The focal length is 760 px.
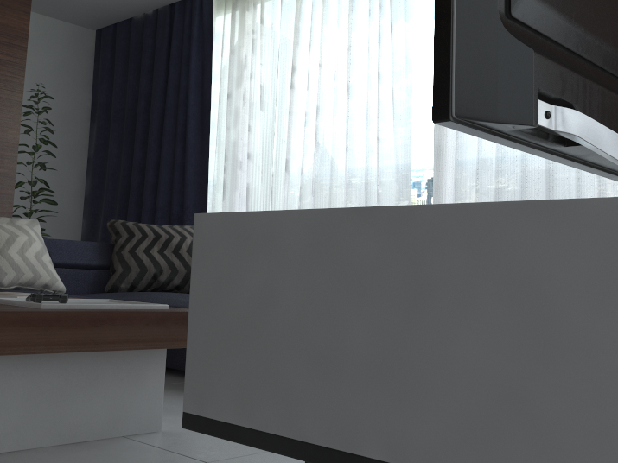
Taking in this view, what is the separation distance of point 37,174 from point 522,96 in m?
6.02

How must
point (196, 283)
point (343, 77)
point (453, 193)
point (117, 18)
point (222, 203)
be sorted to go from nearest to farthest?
point (196, 283) → point (453, 193) → point (343, 77) → point (222, 203) → point (117, 18)

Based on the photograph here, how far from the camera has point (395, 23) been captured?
452cm

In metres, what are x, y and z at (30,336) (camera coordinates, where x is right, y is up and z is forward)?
(-0.65, -0.25, 1.78)

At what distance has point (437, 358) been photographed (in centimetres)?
55

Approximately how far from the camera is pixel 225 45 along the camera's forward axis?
18.2 feet

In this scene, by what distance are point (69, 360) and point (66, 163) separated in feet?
15.6

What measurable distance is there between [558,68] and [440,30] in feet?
0.45

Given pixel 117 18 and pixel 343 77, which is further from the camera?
pixel 117 18

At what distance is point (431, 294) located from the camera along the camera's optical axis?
55cm

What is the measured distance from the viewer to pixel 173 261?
4.34m

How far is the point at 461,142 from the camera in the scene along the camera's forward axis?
4.08m

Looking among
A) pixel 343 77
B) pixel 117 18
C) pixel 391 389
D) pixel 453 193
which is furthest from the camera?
pixel 117 18

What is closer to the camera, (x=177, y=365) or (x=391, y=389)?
(x=391, y=389)

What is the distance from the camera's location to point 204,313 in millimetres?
716

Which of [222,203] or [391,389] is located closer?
[391,389]

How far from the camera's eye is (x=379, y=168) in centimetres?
448

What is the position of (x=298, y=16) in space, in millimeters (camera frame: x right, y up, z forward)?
(-68, 1432, 5010)

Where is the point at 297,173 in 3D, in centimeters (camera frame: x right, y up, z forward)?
(-7, 38, 500)

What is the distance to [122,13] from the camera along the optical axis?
6.12 meters

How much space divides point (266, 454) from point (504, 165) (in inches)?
95.1

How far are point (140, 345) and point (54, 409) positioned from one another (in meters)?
0.26

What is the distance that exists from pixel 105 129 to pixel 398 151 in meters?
3.02
